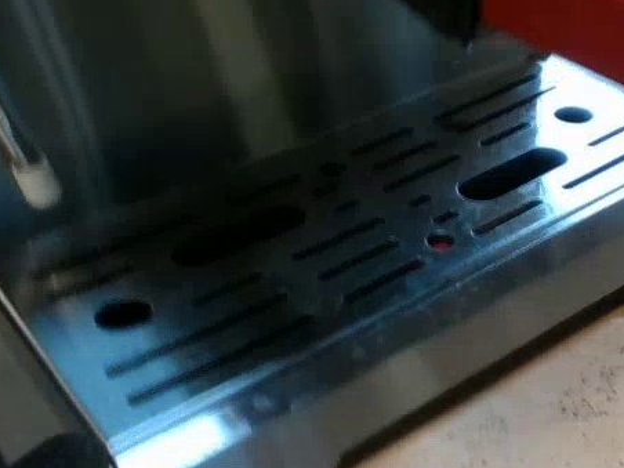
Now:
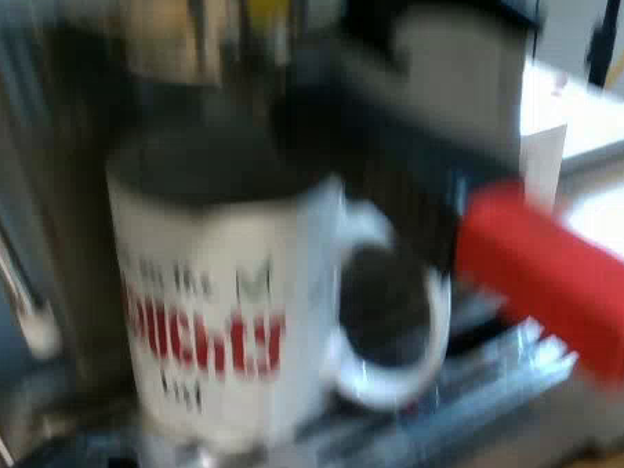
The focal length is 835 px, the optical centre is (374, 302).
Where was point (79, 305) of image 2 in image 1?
[75, 149]
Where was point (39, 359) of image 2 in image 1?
[40, 209]
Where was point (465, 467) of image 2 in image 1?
[503, 298]
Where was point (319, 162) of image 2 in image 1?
out of view
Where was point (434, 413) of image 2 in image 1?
[466, 245]
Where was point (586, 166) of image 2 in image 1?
hidden
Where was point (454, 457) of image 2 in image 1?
[490, 288]
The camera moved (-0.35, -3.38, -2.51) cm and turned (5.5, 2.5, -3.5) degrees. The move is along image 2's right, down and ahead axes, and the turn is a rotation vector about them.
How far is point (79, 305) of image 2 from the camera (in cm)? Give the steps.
In image 1: (75, 149)
Lens distortion: small
With the camera's turn undone = (75, 149) rotated by (-5.5, -2.5, 3.5) degrees = (45, 210)
Shift in y = 210 - 305 = -95 px
Pixels from centre = 210 - 302 = -92 px
Depth = (focal length * move down - pixels from centre * move ahead) / shift = (835 * (-3.38) - (-92) * (-2.51)) / (-95) = (-2822.3 - 230.92) / (-95) = -3053.22 / (-95) = 32.1 cm
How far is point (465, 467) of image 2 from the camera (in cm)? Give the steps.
In image 1: (503, 298)
Lens distortion: small
With the camera's turn undone = (503, 298) rotated by (-5.5, -2.5, 3.5) degrees = (464, 385)
Shift in y = 385 - 467 = -82 px
Pixels from centre = 385 - 302 = 83 px
Depth = (focal length * move down - pixels from centre * move ahead) / shift = (835 * (-3.38) - 83 * (-2.51)) / (-82) = (-2822.3 - (-208.33)) / (-82) = -2613.97 / (-82) = 31.9 cm
